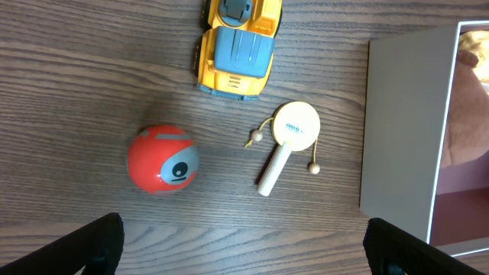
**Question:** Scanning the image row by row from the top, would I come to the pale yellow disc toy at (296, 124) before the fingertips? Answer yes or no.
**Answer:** yes

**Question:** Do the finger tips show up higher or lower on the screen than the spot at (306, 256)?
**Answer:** higher

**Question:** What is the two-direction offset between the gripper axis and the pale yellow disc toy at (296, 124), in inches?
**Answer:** right: 2 in and down: 1 in

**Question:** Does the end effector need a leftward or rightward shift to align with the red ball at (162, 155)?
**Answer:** left

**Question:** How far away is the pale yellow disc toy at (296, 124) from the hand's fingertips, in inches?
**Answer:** 7 in

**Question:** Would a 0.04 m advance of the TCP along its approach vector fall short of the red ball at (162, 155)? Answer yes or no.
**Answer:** yes

